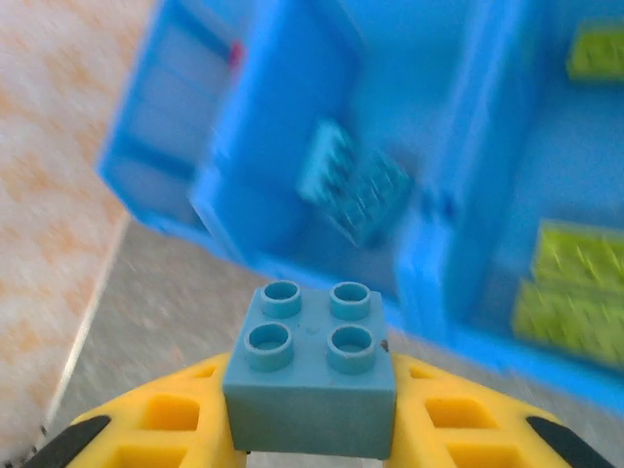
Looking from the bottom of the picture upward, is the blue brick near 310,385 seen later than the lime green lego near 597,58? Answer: no
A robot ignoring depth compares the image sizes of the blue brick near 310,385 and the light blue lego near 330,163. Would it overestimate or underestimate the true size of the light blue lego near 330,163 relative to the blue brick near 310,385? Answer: underestimate
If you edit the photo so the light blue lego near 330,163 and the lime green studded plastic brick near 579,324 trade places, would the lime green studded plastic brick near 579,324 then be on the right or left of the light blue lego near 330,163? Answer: left
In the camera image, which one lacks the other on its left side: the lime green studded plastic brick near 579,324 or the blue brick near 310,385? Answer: the blue brick
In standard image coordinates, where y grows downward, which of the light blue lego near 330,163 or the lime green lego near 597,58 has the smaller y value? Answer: the lime green lego
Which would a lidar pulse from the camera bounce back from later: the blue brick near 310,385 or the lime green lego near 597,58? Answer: the lime green lego
